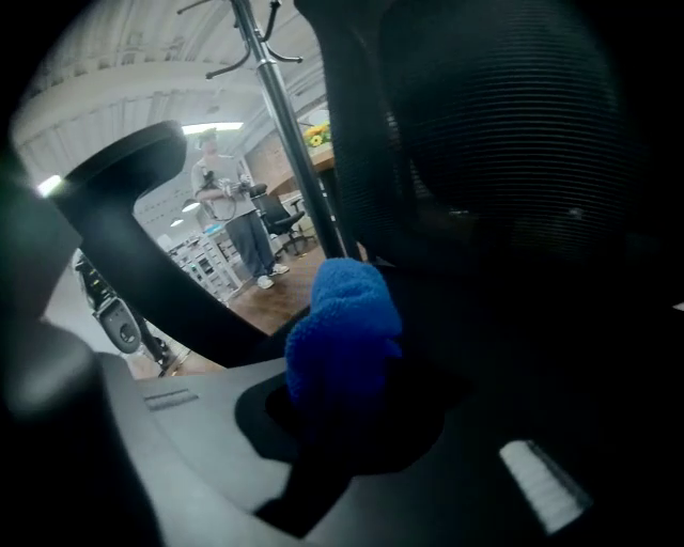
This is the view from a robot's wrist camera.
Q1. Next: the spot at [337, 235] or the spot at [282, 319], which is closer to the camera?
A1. the spot at [337, 235]

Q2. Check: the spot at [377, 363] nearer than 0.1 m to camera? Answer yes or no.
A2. yes

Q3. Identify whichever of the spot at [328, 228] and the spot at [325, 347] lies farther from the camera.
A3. the spot at [328, 228]

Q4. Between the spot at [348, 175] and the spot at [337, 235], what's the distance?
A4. about 0.225 m

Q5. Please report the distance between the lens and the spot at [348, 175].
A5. about 0.141 m

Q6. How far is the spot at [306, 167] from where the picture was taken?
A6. about 0.285 m

